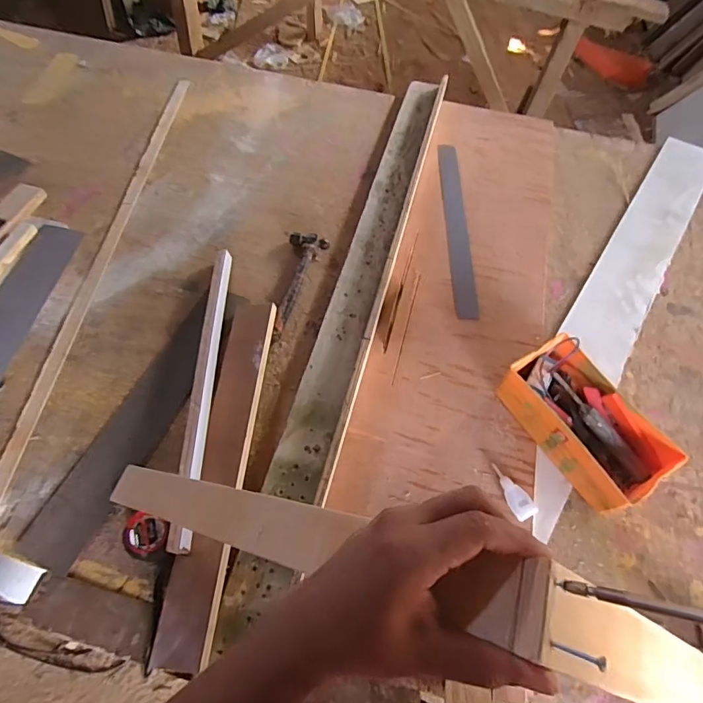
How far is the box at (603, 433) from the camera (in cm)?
69.3
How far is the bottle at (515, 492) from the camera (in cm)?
67.8
